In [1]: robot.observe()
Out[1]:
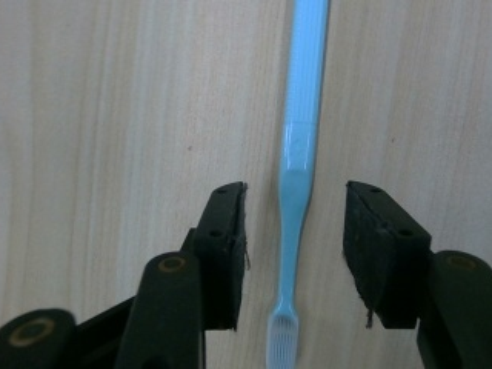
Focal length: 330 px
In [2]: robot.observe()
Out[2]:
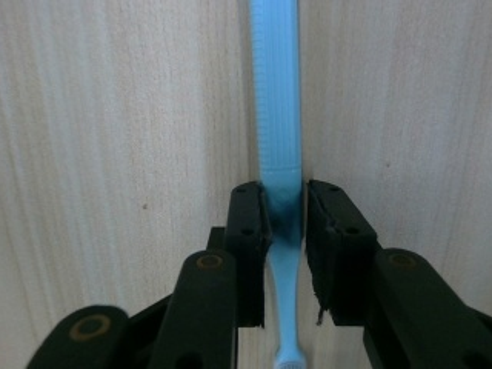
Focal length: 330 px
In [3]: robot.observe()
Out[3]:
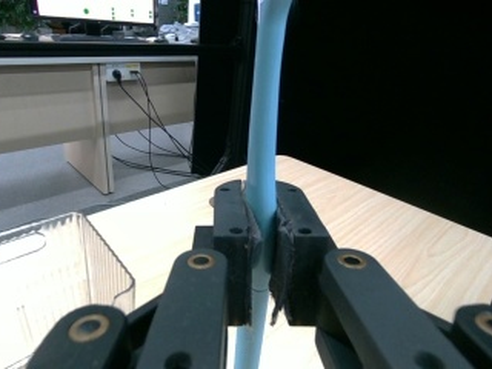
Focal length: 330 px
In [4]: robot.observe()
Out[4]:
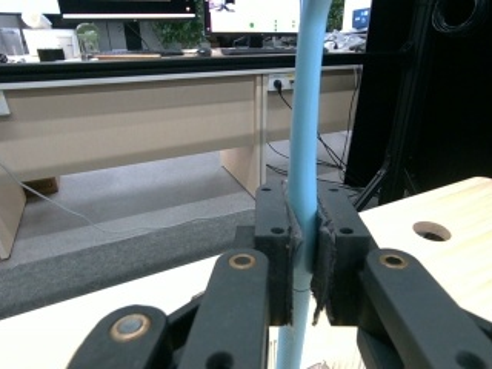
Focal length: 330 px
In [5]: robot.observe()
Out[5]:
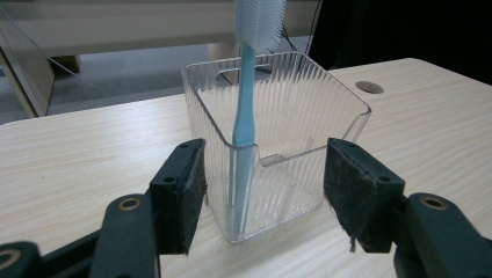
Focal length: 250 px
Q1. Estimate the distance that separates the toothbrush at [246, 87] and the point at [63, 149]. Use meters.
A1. roughly 0.259 m

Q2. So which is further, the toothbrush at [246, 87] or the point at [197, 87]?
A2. the point at [197, 87]

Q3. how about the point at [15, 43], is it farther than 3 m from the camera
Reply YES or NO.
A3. NO

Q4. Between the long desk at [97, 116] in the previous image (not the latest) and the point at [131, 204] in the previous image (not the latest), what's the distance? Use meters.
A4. roughly 0.676 m

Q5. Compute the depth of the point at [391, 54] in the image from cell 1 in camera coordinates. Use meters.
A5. roughly 0.123 m

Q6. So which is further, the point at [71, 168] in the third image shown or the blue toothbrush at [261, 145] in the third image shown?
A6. the point at [71, 168] in the third image shown

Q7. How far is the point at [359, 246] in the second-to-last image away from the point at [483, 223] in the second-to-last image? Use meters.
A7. roughly 0.497 m

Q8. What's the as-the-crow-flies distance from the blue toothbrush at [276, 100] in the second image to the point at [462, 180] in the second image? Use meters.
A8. roughly 0.072 m

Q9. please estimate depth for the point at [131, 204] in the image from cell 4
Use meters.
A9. roughly 1.952 m

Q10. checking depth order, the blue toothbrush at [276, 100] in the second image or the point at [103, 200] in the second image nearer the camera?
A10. the blue toothbrush at [276, 100] in the second image

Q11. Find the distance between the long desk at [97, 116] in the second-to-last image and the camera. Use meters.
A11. roughly 1.400 m

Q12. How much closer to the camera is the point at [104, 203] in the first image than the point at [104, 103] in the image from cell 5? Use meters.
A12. 1.466 m

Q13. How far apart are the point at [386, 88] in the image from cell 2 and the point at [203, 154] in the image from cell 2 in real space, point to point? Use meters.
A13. roughly 0.060 m

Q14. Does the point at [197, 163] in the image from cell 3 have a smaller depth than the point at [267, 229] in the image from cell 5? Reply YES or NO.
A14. NO

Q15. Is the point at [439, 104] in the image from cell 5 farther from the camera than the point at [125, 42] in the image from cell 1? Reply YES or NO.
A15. YES

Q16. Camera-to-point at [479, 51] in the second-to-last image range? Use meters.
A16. roughly 1.095 m

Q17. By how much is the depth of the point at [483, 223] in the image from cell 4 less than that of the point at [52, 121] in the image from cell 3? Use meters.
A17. 1.024 m

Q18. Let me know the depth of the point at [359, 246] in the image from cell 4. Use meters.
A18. roughly 0.077 m

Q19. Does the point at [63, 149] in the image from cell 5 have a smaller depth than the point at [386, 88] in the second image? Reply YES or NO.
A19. NO

